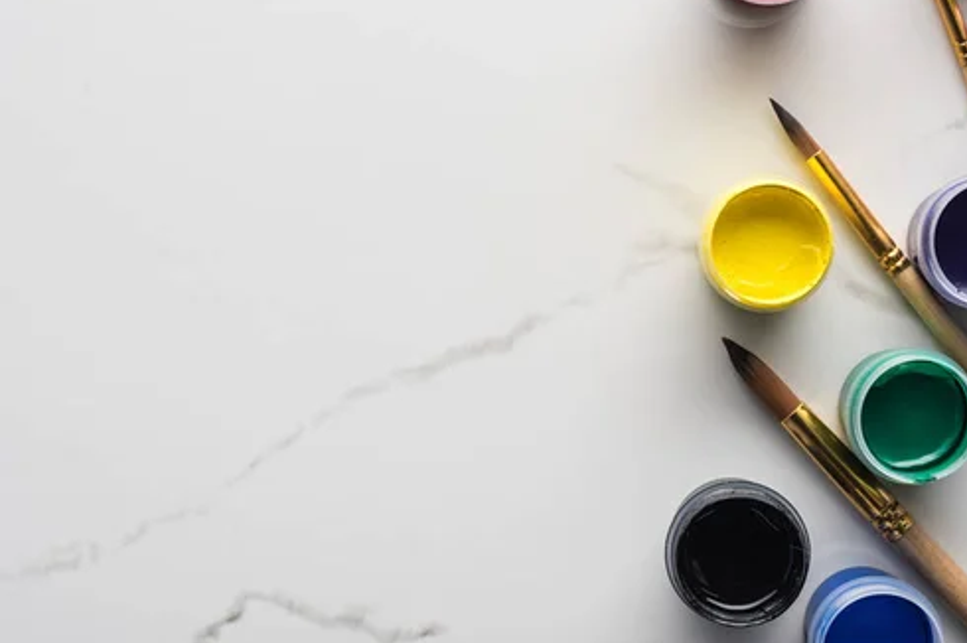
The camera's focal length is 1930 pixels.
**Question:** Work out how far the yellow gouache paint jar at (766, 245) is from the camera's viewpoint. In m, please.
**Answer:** The camera is separated from the yellow gouache paint jar at (766, 245) by 0.504 metres.

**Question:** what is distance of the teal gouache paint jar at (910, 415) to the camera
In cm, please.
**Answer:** The range from the camera to the teal gouache paint jar at (910, 415) is 50.7 centimetres.

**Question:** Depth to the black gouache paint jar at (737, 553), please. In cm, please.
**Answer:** The distance from the camera to the black gouache paint jar at (737, 553) is 50.1 centimetres.

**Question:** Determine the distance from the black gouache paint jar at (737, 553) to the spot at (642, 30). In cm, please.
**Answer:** The distance from the black gouache paint jar at (737, 553) to the spot at (642, 30) is 14.0 centimetres.

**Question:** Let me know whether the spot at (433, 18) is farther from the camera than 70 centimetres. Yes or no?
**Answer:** No.

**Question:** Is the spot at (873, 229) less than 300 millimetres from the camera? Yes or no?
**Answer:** No.

